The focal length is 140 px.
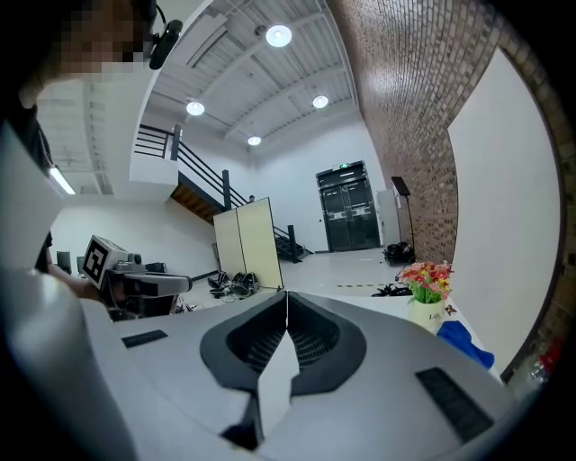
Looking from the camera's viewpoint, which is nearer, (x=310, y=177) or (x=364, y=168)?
(x=364, y=168)

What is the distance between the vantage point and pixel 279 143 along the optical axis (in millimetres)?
5946

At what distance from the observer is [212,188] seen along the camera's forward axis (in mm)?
3972

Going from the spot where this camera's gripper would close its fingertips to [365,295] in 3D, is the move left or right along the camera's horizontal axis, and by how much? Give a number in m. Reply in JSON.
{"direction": "right", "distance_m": 1.172}

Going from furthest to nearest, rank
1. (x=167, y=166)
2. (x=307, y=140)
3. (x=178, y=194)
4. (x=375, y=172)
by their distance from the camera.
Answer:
1. (x=307, y=140)
2. (x=375, y=172)
3. (x=178, y=194)
4. (x=167, y=166)

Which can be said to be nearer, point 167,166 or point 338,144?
point 167,166

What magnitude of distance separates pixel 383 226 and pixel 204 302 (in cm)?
484.6

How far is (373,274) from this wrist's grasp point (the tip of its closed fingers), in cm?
307.4

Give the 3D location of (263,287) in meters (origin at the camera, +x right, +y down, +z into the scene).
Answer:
(-0.533, 1.307, 2.724)

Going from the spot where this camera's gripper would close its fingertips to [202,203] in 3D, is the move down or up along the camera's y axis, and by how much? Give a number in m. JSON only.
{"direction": "up", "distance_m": 0.730}

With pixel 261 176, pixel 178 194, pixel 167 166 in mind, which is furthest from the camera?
pixel 261 176

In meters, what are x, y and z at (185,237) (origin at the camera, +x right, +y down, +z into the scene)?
(-3.174, 0.333, 3.616)

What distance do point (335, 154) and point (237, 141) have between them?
4.627 metres

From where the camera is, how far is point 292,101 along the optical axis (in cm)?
415.4

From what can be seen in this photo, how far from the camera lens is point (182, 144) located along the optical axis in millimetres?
2688

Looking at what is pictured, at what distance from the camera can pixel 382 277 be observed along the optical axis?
7.120ft

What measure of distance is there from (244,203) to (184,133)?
11.152 feet

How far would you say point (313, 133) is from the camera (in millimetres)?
5167

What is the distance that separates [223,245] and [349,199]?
4550 mm

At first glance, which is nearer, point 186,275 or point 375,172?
point 186,275

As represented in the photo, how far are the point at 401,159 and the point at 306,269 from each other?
3493mm

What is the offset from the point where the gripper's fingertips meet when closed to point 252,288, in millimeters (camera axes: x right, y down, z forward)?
(-690, 1158, 2355)

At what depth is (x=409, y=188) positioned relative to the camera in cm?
204.9

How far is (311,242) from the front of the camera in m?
5.572

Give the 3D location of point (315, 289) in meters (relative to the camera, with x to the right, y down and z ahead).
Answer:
(0.514, 1.188, 2.394)

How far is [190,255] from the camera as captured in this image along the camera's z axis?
11.922 feet

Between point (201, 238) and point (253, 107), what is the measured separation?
17.192 ft
